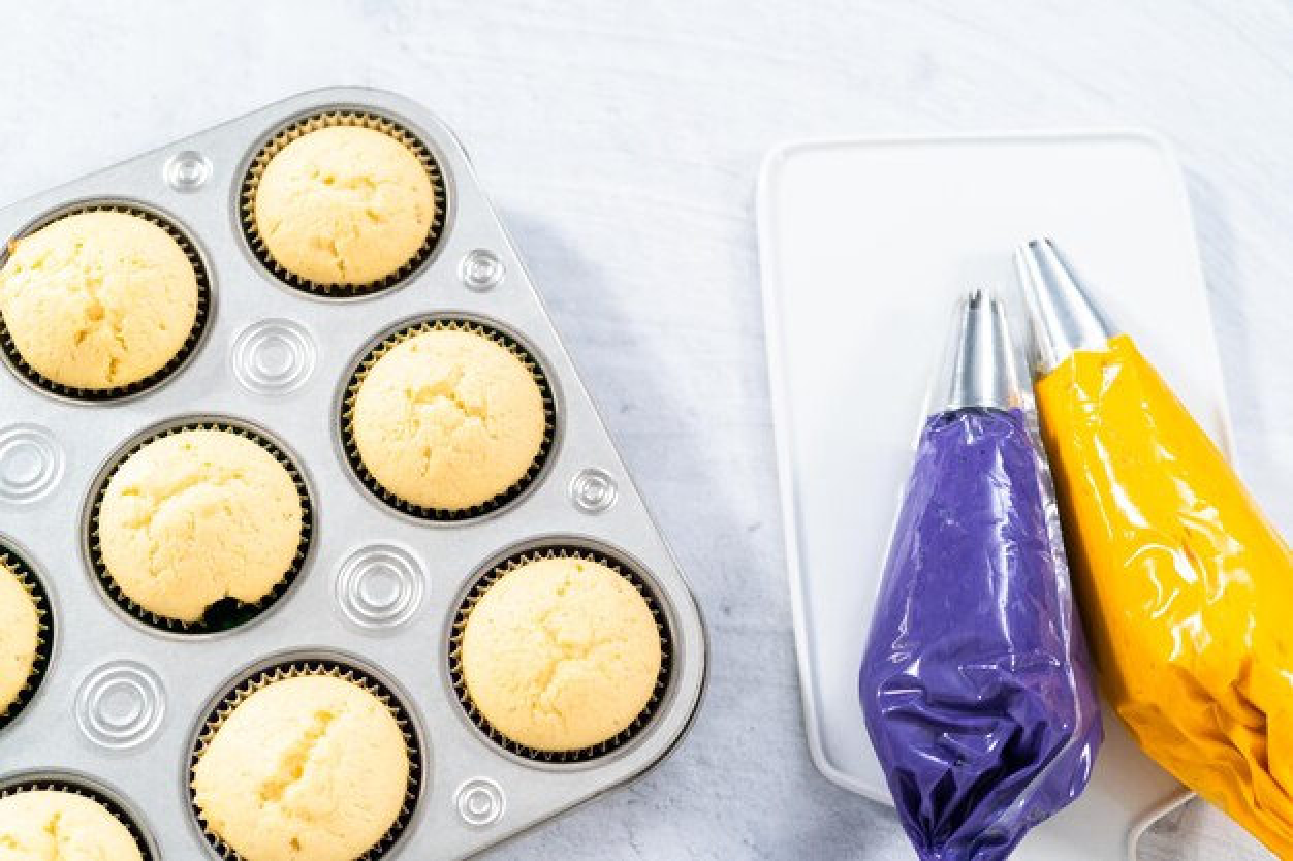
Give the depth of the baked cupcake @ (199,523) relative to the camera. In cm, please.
about 57.7 centimetres
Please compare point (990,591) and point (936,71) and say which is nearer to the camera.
point (990,591)
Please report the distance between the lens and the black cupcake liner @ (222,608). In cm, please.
about 59.0 centimetres
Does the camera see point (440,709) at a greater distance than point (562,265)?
no
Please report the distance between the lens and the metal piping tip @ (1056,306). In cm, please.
about 62.7 centimetres
